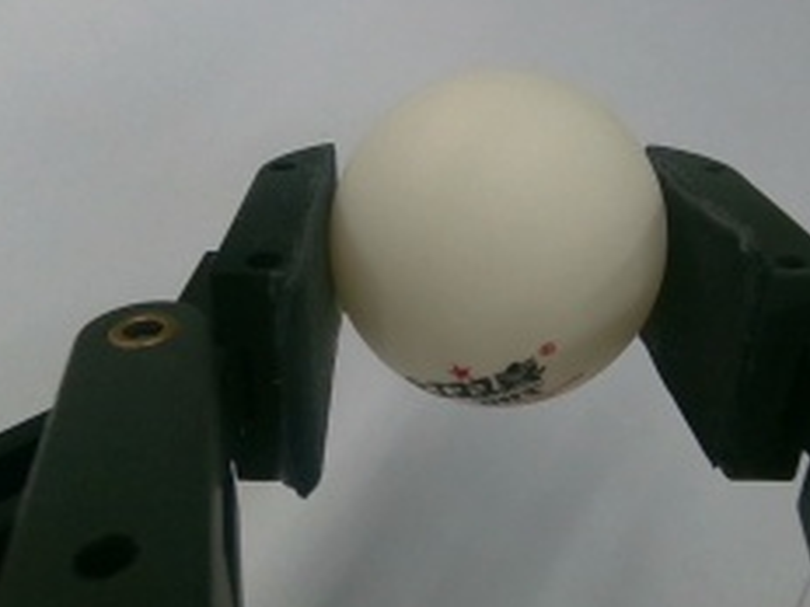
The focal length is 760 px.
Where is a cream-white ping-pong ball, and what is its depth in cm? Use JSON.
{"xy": [497, 214], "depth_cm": 8.0}
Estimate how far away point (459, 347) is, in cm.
8.3
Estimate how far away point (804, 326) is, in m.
0.080
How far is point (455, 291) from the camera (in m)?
0.082
